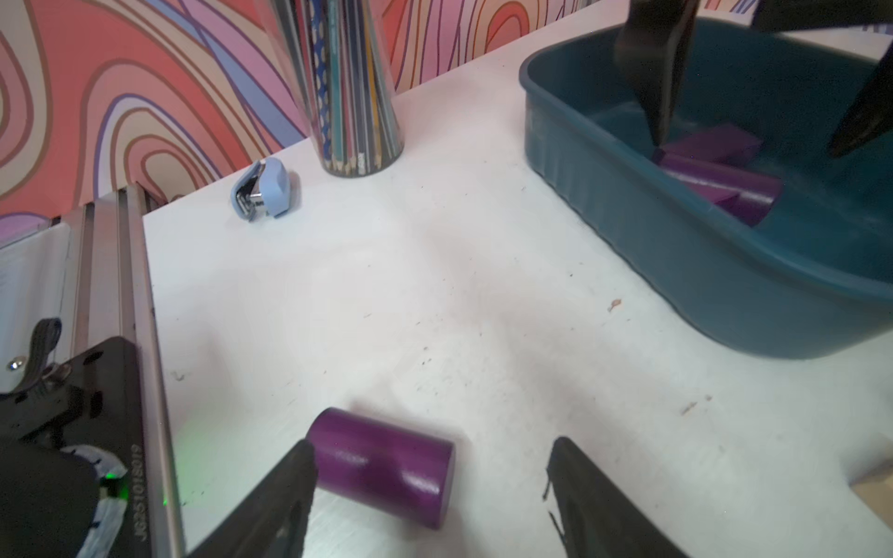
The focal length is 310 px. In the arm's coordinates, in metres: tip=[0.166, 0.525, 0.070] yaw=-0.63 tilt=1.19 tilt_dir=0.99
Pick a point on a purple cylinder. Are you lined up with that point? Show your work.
Purple cylinder: pixel (382, 465)
Spot straight below the gripper: (442, 480)
Error right in the image ~ -0.024 m
Error up in the image ~ 0.005 m
Image right, in the arm's axes = (cos(yaw), sin(yaw)) = (cos(-0.63), sin(-0.63)) = (0.808, -0.589)
Image up, in the arm's axes = (-sin(yaw), cos(yaw)) = (0.589, 0.808)
Move = error right * image right + error up * image up = -0.024 * (0.808, -0.589) + 0.005 * (0.589, 0.808) = (-0.016, 0.018) m
Goal = tip + move = (0.166, 0.525) + (-0.016, 0.018) = (0.150, 0.543) m
Length of the move = sqrt((-0.016)**2 + 0.018**2) = 0.024 m
Lined up (within 0.02 m)? 0.024 >= 0.02, so no
